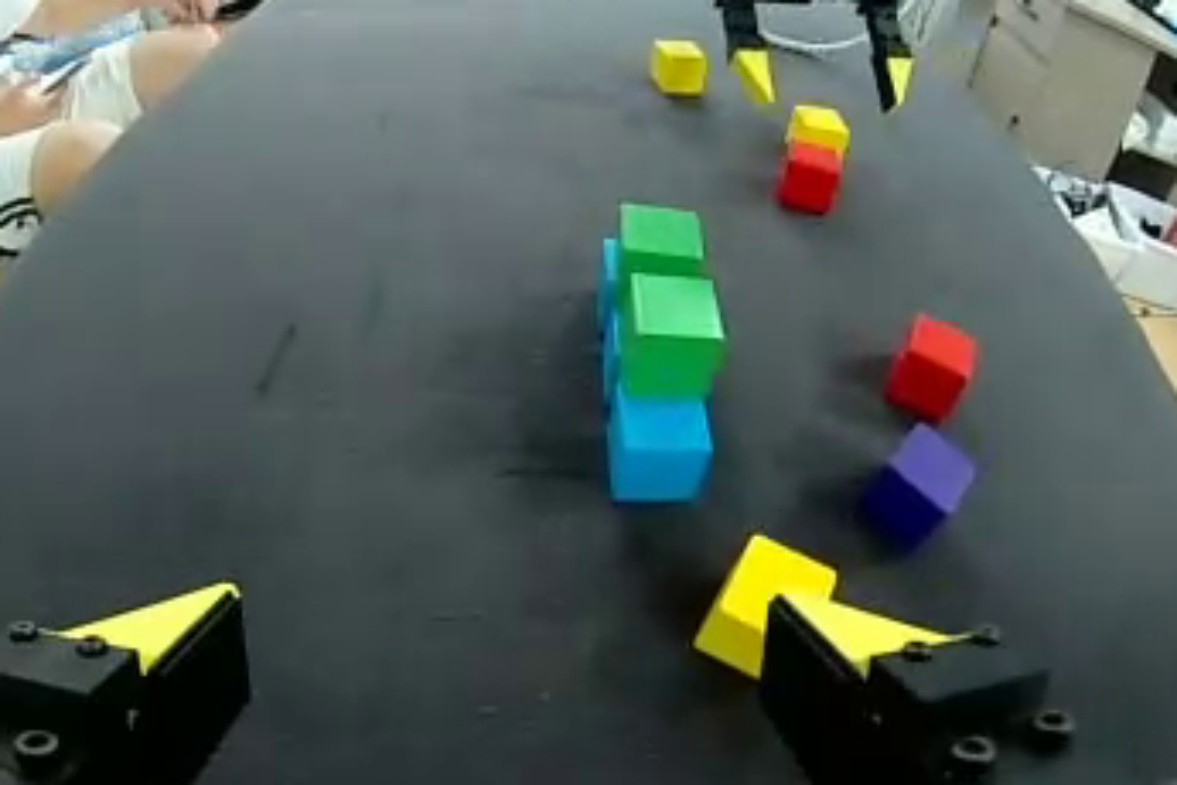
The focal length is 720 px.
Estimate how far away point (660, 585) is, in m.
0.226
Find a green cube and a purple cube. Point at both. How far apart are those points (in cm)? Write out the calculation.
Green cube: pixel (666, 329), depth ~ 22.6 cm
Purple cube: pixel (919, 489), depth ~ 21.6 cm
Difference across the image ~ 10.8 cm
Depth difference = 22.6 - 21.6 = 1.0 cm
Straight-line distance = sqrt(difference across the image**2 + depth difference**2) = sqrt(10.8**2 + 1.0**2) = 10.8 cm
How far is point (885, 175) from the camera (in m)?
0.424
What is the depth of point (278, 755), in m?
0.179
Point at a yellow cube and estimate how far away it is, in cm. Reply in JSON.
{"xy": [677, 63], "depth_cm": 47.0}
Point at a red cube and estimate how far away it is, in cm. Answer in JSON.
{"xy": [933, 370], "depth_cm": 26.4}
